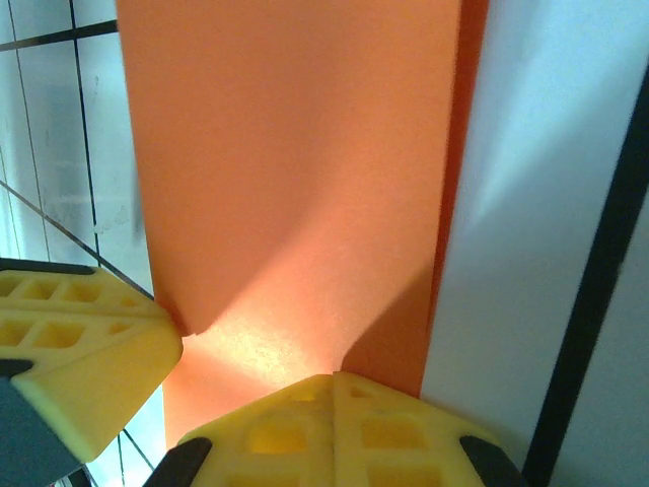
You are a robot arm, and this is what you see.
Which is nearest the camera out of pixel [19, 417] and pixel [50, 43]?
pixel [19, 417]

What depth would a depth sensor at the camera report for pixel [367, 327], in centimetres?
8.2cm

Tell me the distance from the camera to pixel [427, 137]. [centimetres]
6.5cm

Estimate how far from the lens pixel [427, 150] is. [centimetres]
6.5cm

Pixel [509, 271] — depth, in centimetres?
6.2cm

